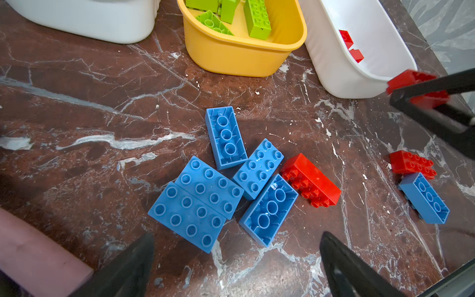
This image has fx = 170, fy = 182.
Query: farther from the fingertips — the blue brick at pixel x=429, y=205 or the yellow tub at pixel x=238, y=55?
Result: The blue brick
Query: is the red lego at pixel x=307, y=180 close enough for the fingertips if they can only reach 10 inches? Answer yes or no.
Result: Yes
